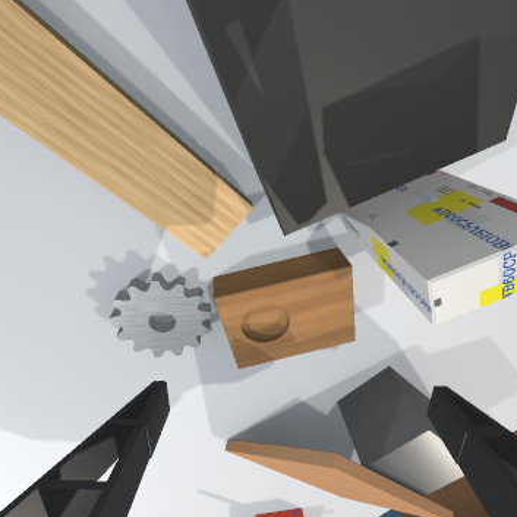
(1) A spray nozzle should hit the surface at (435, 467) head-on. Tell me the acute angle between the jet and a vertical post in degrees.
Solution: 0°
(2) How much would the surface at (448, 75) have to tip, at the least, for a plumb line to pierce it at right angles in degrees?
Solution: 17°
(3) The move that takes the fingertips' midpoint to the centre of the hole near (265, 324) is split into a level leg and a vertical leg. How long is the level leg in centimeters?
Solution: 0.9 cm
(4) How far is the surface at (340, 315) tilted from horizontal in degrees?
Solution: 0°
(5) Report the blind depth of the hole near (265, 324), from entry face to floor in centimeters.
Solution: 0.4 cm
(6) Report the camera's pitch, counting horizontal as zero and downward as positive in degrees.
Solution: 61°
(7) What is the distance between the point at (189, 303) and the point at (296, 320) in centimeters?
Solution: 5.5 cm
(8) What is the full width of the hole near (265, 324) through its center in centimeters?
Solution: 2.5 cm
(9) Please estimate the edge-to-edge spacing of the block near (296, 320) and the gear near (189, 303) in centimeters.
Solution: 0.6 cm
